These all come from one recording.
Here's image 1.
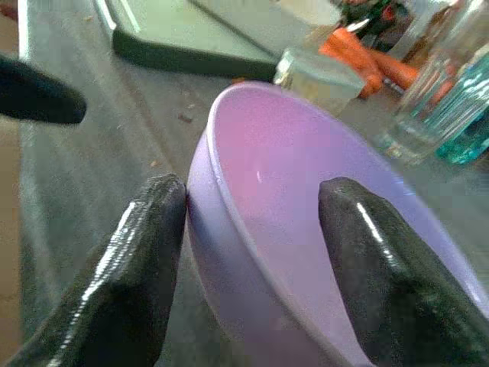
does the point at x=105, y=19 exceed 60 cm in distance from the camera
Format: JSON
{"estimate": false}
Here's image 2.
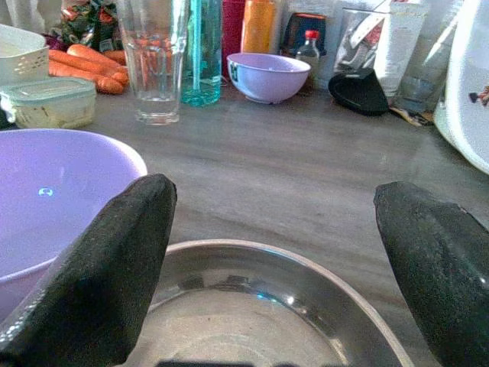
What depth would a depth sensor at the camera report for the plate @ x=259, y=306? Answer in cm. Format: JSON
{"estimate_cm": 18.0}
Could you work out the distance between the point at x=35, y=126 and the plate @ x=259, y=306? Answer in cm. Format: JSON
{"estimate_cm": 31.9}
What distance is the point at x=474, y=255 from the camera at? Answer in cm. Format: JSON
{"estimate_cm": 6.0}
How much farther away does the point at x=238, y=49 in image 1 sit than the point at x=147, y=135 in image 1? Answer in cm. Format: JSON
{"estimate_cm": 10.6}
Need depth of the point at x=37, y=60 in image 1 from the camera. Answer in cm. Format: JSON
{"estimate_cm": 22.9}
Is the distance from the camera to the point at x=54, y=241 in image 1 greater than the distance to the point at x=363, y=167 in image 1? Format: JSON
{"estimate": false}
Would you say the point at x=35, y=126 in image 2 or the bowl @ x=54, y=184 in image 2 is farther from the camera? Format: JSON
{"estimate": "point at x=35, y=126 in image 2"}
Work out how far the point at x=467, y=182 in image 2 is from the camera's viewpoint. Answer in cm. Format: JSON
{"estimate_cm": 35.4}
